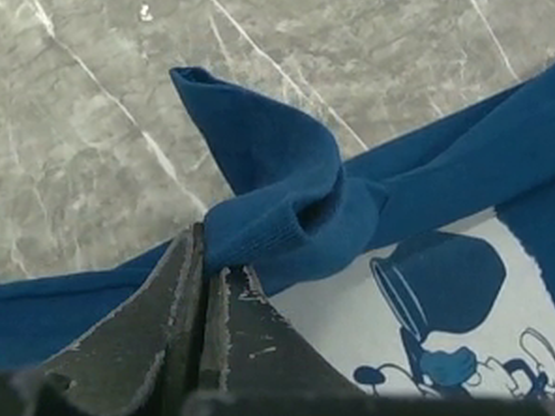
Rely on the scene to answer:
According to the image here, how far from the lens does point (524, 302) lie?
0.408 metres

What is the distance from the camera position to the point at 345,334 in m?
0.366

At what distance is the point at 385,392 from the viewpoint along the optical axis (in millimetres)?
356

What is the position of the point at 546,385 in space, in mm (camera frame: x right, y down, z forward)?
(137, 90, 387)

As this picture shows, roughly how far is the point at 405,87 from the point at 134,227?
0.663 feet

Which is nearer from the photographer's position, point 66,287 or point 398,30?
point 66,287

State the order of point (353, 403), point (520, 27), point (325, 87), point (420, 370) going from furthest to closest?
point (520, 27) > point (325, 87) > point (420, 370) > point (353, 403)

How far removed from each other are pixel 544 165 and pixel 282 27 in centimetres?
18.0

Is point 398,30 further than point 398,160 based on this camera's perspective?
Yes

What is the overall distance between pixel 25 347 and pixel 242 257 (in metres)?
0.203

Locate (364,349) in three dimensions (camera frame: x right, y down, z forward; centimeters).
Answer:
(4.2, 6.9, 36.5)

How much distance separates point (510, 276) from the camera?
0.413 m

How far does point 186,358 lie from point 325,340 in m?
0.279

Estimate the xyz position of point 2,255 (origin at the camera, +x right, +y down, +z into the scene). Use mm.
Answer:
(-127, 22, 335)

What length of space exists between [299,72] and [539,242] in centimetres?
17.2

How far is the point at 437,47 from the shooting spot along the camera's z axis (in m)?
0.490

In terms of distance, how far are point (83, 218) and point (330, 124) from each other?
156 mm

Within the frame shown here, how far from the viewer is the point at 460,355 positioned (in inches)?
14.95

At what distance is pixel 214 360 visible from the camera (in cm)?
8.6

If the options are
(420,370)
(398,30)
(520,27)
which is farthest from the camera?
(520,27)

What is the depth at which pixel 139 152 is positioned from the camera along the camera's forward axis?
15.10 inches

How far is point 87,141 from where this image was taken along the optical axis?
37.7 centimetres

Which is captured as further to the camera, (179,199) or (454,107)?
(454,107)
